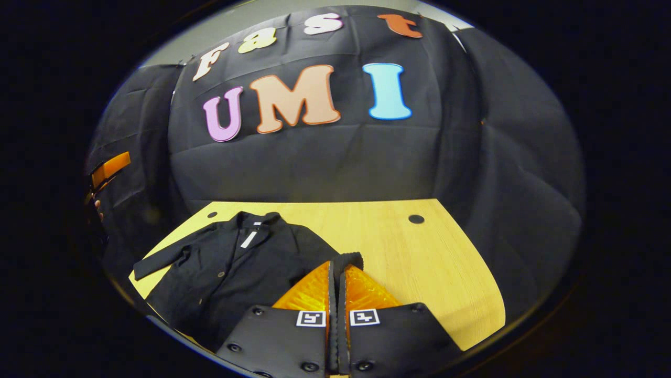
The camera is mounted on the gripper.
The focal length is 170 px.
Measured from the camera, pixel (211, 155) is 731 mm away.
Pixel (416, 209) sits 593 mm from the camera.
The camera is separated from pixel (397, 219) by 544 mm.
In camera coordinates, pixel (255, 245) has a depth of 449 mm.
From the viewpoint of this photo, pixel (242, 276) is 338 mm away.
